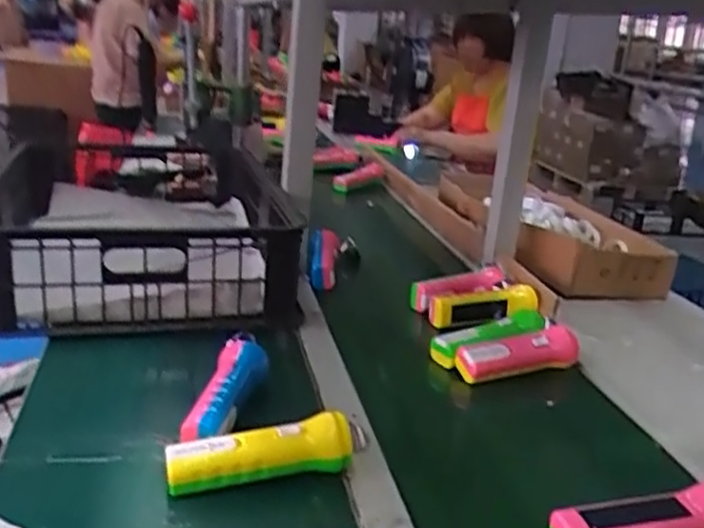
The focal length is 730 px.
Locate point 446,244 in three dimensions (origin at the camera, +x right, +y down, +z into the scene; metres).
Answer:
(0.189, -0.039, 1.456)

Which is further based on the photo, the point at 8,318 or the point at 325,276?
the point at 325,276

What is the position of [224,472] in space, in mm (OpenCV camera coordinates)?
(-108, 177, 621)

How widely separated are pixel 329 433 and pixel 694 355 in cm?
57.8

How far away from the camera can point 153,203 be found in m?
1.489

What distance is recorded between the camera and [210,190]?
4.905 ft

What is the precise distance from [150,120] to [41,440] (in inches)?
55.21

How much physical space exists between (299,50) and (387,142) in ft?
4.982

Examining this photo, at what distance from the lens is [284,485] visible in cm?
62.7

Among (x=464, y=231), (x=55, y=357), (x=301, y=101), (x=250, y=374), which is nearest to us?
(x=250, y=374)

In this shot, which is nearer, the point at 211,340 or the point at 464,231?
the point at 211,340

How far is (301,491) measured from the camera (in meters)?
0.623

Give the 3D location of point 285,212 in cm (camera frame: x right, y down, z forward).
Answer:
(-9.5, -7.4, 104.5)

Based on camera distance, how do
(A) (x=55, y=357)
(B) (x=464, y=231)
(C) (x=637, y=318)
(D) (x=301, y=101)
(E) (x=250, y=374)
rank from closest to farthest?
(E) (x=250, y=374) < (A) (x=55, y=357) < (D) (x=301, y=101) < (C) (x=637, y=318) < (B) (x=464, y=231)

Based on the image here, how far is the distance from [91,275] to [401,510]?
0.482 meters

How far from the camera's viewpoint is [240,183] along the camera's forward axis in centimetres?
139.2

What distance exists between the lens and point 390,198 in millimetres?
1832

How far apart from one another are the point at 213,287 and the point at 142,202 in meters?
0.628

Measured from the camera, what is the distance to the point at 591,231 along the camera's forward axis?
1405 mm

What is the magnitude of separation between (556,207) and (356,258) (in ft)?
1.664

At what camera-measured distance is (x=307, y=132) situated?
3.535ft

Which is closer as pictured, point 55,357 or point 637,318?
point 55,357

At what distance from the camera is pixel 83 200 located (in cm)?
142.6
